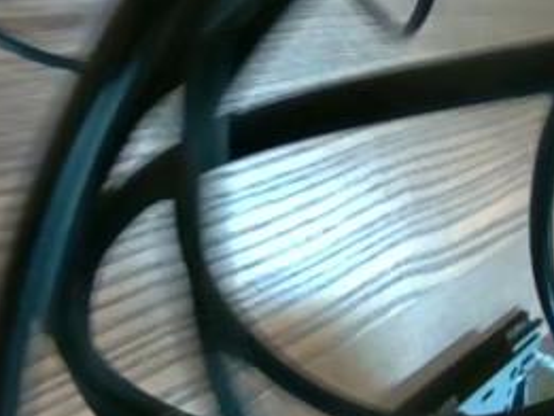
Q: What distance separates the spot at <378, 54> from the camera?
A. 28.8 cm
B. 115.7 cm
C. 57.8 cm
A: A. 28.8 cm
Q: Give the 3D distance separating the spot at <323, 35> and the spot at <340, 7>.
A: 1.3 cm
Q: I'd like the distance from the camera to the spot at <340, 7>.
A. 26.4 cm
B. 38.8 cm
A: A. 26.4 cm
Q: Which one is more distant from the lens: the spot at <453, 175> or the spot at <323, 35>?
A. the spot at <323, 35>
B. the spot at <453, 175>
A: B. the spot at <453, 175>
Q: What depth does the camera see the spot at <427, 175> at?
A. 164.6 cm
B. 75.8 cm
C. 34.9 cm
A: C. 34.9 cm
